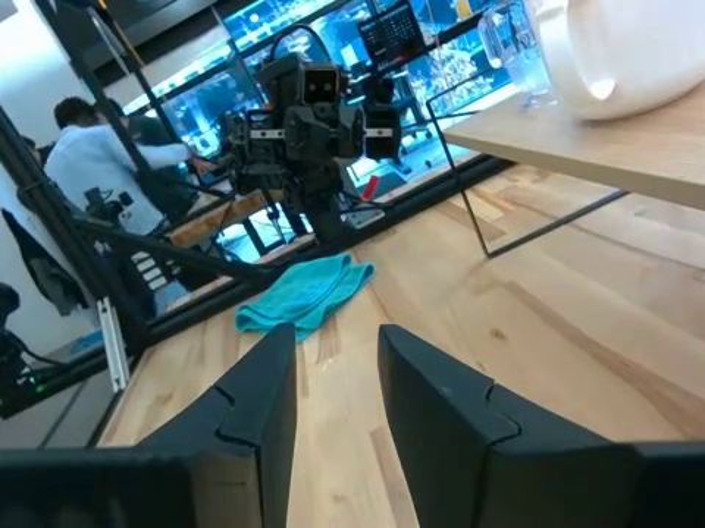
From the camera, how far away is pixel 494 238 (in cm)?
57.0

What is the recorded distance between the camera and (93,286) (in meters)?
0.705

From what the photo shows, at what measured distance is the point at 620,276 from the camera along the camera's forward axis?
1.352ft

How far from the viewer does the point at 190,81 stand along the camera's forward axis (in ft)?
15.077

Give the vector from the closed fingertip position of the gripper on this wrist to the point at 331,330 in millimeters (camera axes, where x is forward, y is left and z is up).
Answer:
(432, 24, -57)

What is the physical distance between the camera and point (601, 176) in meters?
0.253

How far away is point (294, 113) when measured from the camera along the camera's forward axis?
0.540 metres

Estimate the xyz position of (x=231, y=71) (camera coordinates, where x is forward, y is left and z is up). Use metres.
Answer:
(4.618, 1.203, 1.916)

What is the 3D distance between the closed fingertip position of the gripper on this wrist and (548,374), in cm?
28.1

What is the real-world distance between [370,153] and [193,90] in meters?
4.620

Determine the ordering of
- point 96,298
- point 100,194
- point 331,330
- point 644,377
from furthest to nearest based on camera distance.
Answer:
point 100,194
point 96,298
point 331,330
point 644,377

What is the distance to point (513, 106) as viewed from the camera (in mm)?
436

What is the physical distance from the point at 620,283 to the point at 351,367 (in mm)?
236

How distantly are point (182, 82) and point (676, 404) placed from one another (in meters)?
5.059

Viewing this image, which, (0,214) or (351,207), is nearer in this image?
(351,207)

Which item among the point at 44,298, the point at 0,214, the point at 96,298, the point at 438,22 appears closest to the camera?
the point at 96,298

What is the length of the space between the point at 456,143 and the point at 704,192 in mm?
283

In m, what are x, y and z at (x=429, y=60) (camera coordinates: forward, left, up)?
(4.213, -0.658, 1.765)

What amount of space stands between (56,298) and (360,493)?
4.187 metres

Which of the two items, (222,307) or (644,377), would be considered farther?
(222,307)

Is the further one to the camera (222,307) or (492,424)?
(222,307)

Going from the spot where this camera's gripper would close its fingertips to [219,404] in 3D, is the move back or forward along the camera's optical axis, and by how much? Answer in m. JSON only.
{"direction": "back", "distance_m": 0.044}

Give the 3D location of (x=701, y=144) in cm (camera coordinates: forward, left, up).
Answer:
(22.1, -15.0, 5.2)

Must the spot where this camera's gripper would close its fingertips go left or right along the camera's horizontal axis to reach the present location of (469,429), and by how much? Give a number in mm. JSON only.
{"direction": "right", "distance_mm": 17}

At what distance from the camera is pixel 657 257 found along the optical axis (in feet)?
1.356

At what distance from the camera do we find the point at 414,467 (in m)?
0.088

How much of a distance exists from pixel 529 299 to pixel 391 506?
0.729ft
